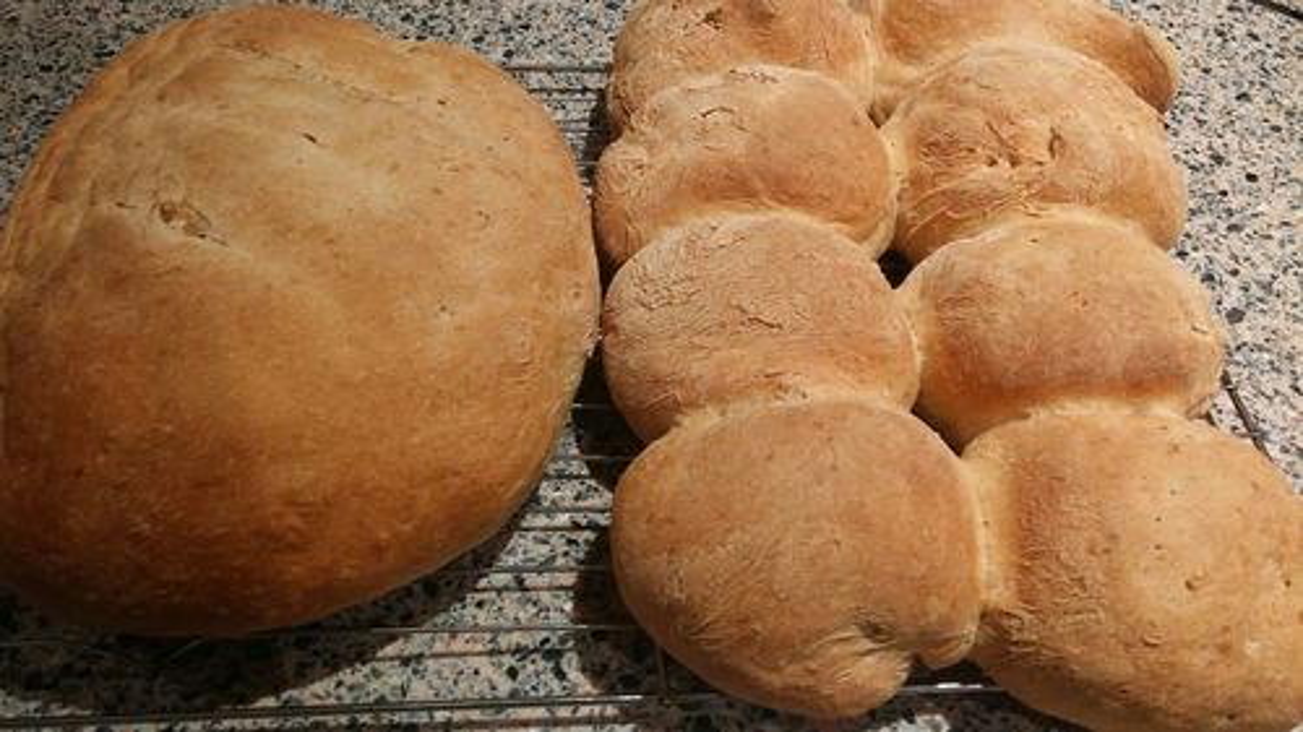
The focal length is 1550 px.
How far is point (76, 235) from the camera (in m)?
0.411
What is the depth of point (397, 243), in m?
0.414
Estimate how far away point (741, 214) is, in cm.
47.5
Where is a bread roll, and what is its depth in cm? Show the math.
Pixel: (801, 553)
Edges: (613, 530), (975, 574)
Span in pixels = sqrt((975 - 613)^2 + (574 - 530)^2) = 365 px
Real span: about 9.5 cm
Distance = focal length * real span / span in pixels = 1550 * 9.5 / 365 = 40.3 cm
